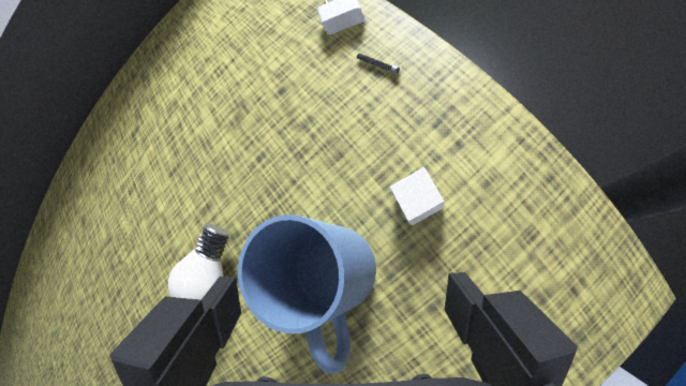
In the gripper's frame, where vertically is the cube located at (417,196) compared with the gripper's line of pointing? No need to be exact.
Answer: 3 centimeters up
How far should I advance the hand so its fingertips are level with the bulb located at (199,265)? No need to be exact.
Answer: ~10 centimeters
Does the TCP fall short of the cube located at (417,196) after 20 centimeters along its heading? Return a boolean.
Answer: false
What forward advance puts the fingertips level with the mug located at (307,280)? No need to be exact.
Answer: ~11 centimeters
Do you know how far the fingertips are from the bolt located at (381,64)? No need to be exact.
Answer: ~21 centimeters
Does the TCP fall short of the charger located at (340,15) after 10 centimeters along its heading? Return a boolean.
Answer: true
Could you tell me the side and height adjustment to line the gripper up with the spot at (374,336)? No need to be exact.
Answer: 3 centimeters to the right, then 8 centimeters down
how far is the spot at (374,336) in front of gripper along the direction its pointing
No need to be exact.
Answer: ~8 centimeters
